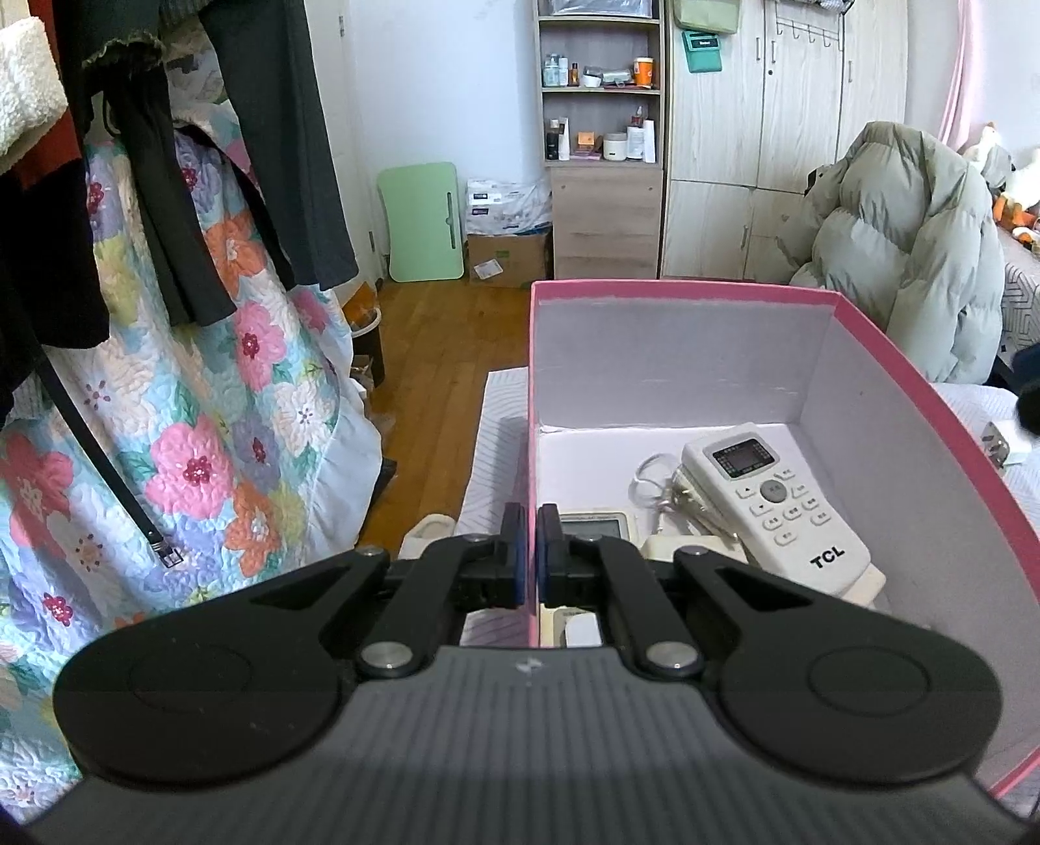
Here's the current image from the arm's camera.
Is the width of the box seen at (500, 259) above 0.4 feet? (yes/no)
Yes.
